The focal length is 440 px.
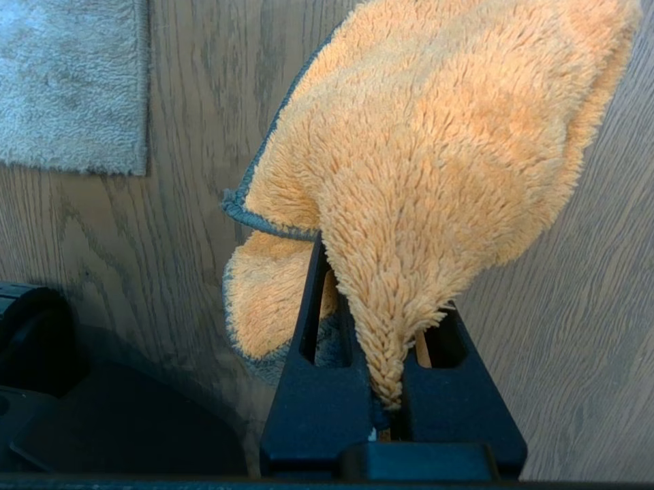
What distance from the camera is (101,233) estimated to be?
18.01 inches

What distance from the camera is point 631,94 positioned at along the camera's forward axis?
1.207 feet

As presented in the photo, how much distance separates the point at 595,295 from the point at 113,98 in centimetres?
50.9

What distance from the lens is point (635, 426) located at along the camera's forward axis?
1.717ft

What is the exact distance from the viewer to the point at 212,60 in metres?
0.379

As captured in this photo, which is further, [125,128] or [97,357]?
[97,357]

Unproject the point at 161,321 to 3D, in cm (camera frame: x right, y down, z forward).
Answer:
(-19.0, 8.7, 49.9)

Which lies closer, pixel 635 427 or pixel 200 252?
pixel 200 252

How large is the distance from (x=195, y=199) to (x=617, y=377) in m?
0.511

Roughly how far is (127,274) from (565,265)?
46.2 centimetres

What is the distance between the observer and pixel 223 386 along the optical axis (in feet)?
1.753

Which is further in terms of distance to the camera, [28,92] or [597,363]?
[597,363]

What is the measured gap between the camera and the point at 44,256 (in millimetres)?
473

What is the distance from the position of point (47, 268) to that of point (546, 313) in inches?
21.52

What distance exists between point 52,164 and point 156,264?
136mm

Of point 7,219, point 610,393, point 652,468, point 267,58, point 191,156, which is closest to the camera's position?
point 267,58

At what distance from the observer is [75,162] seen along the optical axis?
0.399 metres

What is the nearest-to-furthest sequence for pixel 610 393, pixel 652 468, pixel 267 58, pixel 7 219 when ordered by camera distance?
pixel 267 58 < pixel 7 219 < pixel 610 393 < pixel 652 468

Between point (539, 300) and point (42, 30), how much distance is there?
1.732ft

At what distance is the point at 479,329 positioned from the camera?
0.477 m

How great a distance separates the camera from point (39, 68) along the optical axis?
37.0 cm

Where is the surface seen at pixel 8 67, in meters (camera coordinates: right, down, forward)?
(-0.273, -0.152, 0.372)

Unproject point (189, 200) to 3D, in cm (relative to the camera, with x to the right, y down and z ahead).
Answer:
(-13.8, -4.5, 43.5)
